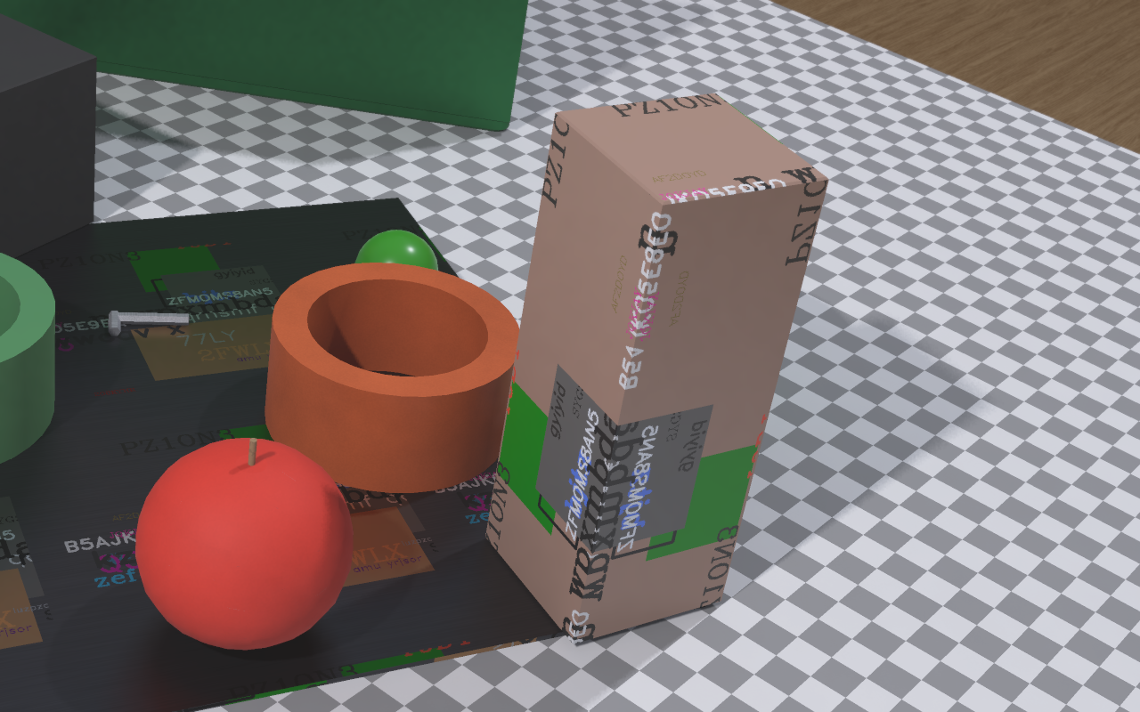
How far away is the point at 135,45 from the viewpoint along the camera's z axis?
1033 millimetres

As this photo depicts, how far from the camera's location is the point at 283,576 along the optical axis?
2.061ft

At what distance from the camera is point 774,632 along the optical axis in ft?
2.373

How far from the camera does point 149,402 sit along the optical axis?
784 mm

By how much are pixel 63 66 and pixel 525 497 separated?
1.025ft

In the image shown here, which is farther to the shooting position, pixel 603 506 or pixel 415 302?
pixel 415 302

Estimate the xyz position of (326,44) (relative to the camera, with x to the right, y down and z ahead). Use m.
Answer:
(-0.135, -0.173, 1.027)

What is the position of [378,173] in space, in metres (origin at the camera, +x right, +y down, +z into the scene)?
(-0.103, -0.098, 0.996)

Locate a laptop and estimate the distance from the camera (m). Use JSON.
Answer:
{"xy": [309, 50], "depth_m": 1.030}

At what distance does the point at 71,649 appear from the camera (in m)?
0.653

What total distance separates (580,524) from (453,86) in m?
0.429

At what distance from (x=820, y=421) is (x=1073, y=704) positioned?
0.193 metres

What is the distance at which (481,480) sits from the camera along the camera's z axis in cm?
77.4

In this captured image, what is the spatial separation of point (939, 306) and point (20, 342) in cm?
47.6

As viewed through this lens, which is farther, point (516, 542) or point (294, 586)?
point (516, 542)

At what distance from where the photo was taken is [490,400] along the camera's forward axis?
757mm

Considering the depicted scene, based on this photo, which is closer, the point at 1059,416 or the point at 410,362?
the point at 410,362

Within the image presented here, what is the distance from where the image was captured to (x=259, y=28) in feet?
3.353
